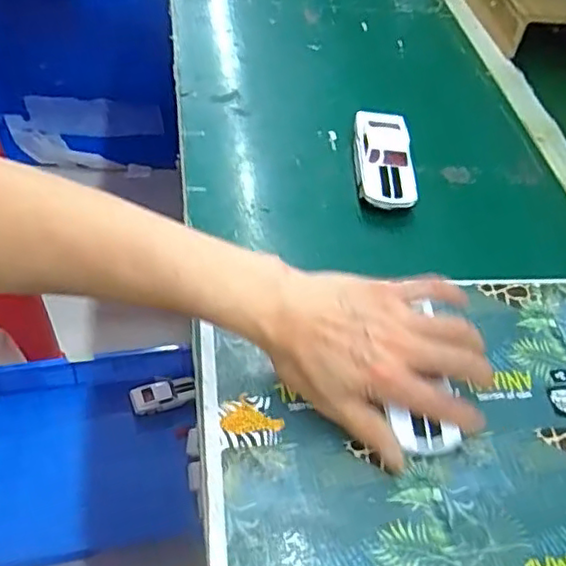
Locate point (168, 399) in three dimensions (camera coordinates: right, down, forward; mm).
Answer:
(-227, 232, 1241)

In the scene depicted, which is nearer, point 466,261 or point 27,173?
point 27,173

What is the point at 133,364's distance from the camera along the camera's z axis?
1.262m

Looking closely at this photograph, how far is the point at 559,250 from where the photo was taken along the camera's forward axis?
59.5 centimetres

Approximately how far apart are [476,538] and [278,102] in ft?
1.654

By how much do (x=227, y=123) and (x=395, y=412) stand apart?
382 mm

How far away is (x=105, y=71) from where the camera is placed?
5.718ft

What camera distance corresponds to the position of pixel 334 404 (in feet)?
1.359

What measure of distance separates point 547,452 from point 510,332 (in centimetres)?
10.7

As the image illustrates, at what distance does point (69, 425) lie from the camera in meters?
1.208

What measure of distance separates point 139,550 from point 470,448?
2.660ft

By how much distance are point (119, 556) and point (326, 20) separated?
2.986 ft

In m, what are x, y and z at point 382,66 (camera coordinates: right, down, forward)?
(0.123, -0.266, 0.773)

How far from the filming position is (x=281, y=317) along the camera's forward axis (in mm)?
397

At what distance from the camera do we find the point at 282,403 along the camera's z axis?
447 mm

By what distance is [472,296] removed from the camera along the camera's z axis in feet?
1.763

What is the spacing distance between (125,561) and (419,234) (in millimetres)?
805

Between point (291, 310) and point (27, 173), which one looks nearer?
point (27, 173)

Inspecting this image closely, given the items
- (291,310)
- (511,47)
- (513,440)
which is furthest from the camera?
(511,47)

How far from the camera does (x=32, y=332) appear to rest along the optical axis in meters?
1.174

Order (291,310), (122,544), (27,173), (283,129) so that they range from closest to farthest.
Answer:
1. (27,173)
2. (291,310)
3. (283,129)
4. (122,544)

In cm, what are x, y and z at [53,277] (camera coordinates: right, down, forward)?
(-13.3, -0.3, 36.6)
